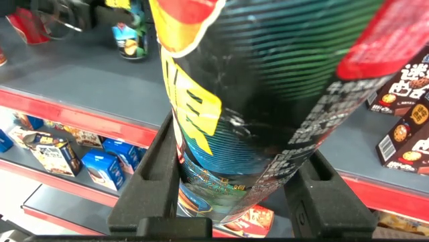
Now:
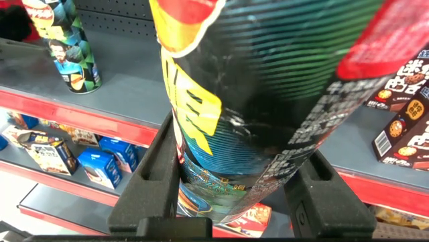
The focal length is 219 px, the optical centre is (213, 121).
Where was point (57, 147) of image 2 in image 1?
[61, 148]
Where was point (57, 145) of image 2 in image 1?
[61, 146]
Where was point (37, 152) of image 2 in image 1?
[42, 153]
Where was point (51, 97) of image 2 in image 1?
[57, 99]
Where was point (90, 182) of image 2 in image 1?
[93, 183]
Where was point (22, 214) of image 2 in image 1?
[26, 215]
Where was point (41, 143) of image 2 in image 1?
[46, 144]
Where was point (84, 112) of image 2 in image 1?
[89, 114]
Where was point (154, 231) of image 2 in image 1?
on the gripper
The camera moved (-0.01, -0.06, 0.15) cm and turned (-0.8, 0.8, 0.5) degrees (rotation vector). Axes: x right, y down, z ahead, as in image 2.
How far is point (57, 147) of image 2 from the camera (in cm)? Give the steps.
In image 1: (61, 148)
Lens distortion: small
Corrected for the turn = (61, 148) rotated by (0.8, -0.8, -0.5) degrees = (57, 147)
Shift in x = 57 - 57 = 0 px, too small to triangulate
Depth by eye ~ 65.1 cm
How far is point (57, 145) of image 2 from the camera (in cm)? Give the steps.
In image 1: (61, 146)
Lens distortion: small
Corrected for the turn = (61, 146) rotated by (0.8, -0.8, -0.5) degrees = (57, 144)
Shift in y = 144 - 145 = -1 px, too small to triangulate
Depth by eye ~ 65.0 cm
